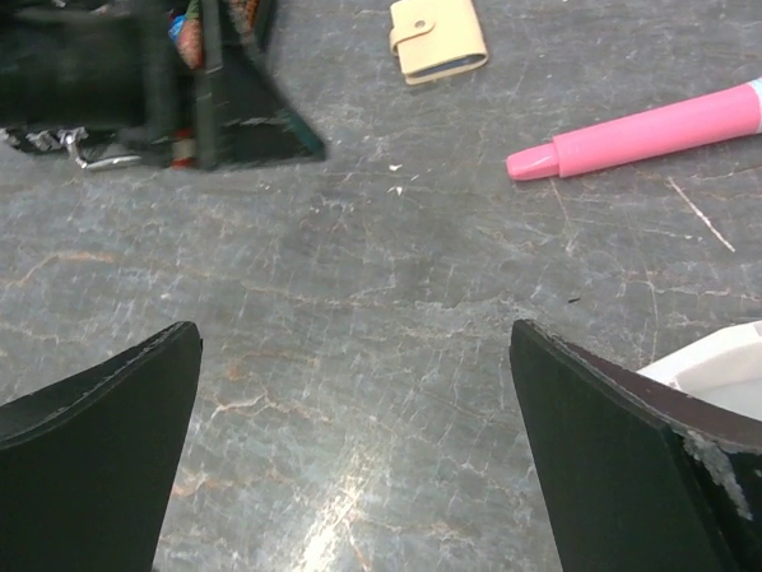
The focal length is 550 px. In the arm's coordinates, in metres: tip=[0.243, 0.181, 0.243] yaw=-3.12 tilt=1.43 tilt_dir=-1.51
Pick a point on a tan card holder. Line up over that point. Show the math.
Tan card holder: at (438, 43)
Going straight down, the gripper lands at: (461, 479)
Offset right in the image ≈ 0.020 m (measured parallel to the ground, though from here the point appears left of the landing spot)
Offset up in the image ≈ 0.371 m
Image right, in the arm's axes = (cos(yaw), sin(yaw)) = (cos(-3.12), sin(-3.12)) = (-1.000, -0.022)
Image up, in the arm's axes = (-sin(yaw), cos(yaw)) = (0.022, -1.000)
Move = offset right × image right + offset up × image up = 0.020 × (-1.000, -0.022) + 0.371 × (0.022, -1.000) = (-0.012, -0.371) m
Goal = tip + move = (0.243, 0.181) + (-0.012, -0.371) = (0.231, -0.190) m
Length of the move = √((-0.012)² + (-0.371)²) = 0.371 m
Lined up before the move (within 0.02 m)? 0.371 ≥ 0.02, so no
